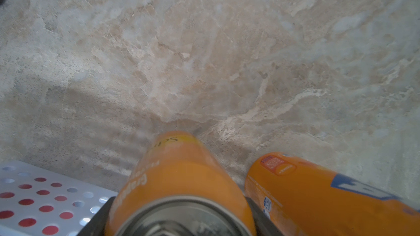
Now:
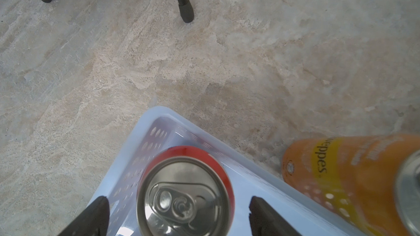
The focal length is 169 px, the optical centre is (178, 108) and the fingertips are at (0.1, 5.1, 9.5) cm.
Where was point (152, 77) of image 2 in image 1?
out of view
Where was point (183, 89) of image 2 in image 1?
[16, 105]
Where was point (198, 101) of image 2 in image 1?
[39, 116]
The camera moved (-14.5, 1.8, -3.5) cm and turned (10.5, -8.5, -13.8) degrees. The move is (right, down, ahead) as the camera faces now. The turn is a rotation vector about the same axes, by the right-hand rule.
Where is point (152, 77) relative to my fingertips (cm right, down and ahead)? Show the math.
Match in image 1: out of view, so can't triangulate
Depth by eye ≈ 24.3 cm
Right of the camera ≈ -3.7 cm
Down from the camera ≈ -4.2 cm
Offset = (right, down, depth) - fingertips = (-3.7, -4.2, 24.3) - (0.1, 5.1, 9.5) = (-3.8, -9.3, 14.8) cm
Between the fingers? no
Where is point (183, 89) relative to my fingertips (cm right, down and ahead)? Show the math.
Match in image 1: (16, 105)
Lens distortion: small
Without the rotation = (16, 105) rotated by (-10.5, 8.5, 13.8) degrees = (60, 103)
Parallax in x = 60 - 183 = -123 px
Pixels from centre = 60 - 178 = -118 px
Depth = (focal length * move right - pixels from centre * move ahead) / parallax = (169 * (-14.5) - (-118) * (-3.5)) / (-123) = (-2450.5 - 413) / (-123) = -2863.5 / (-123) = 23.3 cm
Right of the camera ≈ 0.7 cm
Down from the camera ≈ -2.4 cm
Offset = (right, down, depth) - fingertips = (0.7, -2.4, 23.3) - (0.1, 5.1, 9.5) = (0.6, -7.5, 13.8) cm
Between the fingers? no
